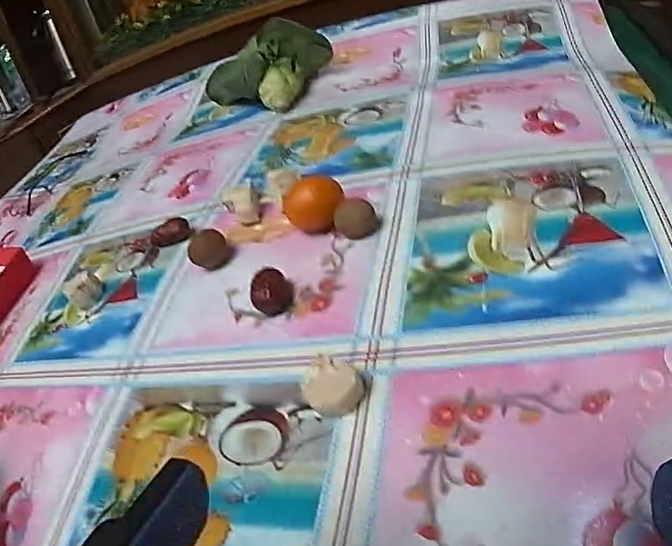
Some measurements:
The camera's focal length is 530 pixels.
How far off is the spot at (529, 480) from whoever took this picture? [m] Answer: 0.159 meters
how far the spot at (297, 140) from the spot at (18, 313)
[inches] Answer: 10.9 inches
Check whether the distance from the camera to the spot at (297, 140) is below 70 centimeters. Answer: yes
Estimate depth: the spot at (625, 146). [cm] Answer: 28.9 centimeters
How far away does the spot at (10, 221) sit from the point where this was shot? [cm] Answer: 57.5 centimeters
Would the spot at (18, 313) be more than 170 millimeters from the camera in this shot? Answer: yes
